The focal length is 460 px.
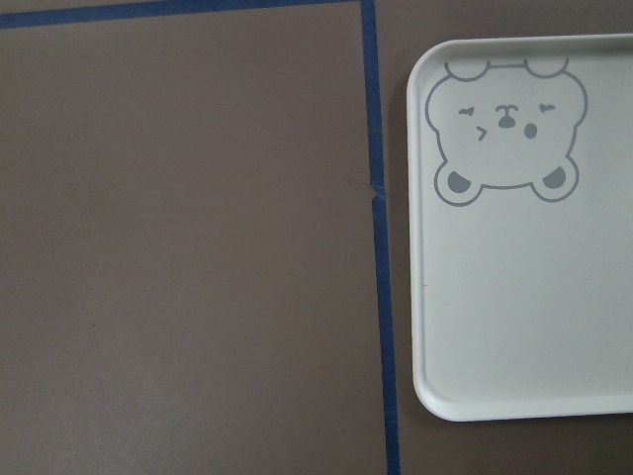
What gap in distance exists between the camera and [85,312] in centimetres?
33.9

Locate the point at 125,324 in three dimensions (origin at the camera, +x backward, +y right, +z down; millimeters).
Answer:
(-340, -142, 62)

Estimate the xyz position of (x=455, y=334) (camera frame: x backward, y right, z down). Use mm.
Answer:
(-338, 102, 70)

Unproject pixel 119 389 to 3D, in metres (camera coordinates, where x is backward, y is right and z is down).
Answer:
(-0.345, -0.148, 0.112)

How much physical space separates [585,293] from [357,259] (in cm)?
16.8

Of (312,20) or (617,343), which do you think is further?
(617,343)

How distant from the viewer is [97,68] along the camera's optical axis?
32.0cm

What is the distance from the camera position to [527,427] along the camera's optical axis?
1.139 feet

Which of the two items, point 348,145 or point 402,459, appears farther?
point 402,459

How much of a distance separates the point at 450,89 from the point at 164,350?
27.9 centimetres

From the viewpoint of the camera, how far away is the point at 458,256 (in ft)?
1.09

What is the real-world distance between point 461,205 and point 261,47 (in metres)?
0.18

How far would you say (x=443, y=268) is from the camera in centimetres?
33.3

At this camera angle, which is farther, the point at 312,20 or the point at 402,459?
the point at 402,459

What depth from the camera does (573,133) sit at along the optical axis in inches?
12.70

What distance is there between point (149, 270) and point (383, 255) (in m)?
0.17

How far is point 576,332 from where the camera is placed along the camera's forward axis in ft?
1.11

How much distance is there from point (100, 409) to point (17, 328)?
0.09m

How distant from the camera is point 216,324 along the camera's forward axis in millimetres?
340

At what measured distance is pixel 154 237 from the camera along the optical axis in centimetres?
33.3

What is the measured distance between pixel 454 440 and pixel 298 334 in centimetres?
14.4
